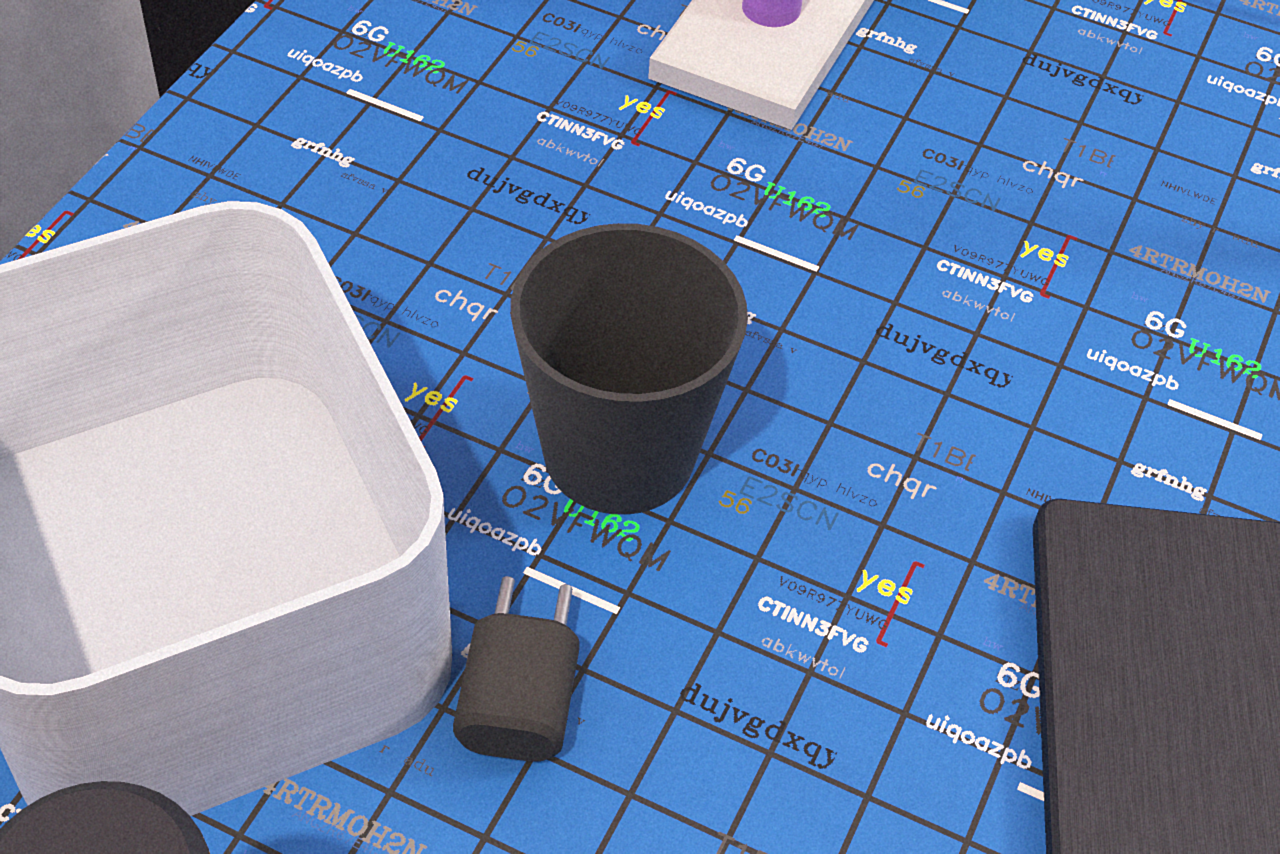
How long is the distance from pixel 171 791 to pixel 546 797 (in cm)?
11.2

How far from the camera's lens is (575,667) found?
0.579 metres

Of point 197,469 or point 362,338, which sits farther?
point 197,469

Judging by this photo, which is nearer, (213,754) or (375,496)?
(213,754)

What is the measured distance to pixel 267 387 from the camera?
2.153ft

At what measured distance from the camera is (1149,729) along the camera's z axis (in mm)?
578

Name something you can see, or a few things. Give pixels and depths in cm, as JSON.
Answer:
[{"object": "bin", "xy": [204, 510], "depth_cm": 62.2}]

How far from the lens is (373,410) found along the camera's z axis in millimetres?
572

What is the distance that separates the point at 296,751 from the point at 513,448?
142mm

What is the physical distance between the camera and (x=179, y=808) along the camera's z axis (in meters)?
0.417

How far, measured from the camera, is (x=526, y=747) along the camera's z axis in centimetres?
56.4

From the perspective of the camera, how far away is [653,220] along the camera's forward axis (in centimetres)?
72.1

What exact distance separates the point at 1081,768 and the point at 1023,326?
0.630 feet

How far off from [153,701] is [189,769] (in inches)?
1.68

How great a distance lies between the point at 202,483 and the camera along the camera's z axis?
629 millimetres

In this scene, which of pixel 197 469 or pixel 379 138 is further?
pixel 379 138

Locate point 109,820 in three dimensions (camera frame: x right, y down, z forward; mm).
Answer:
(-118, 88, 411)

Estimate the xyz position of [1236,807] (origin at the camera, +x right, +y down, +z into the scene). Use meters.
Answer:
(0.182, 0.116, 0.563)
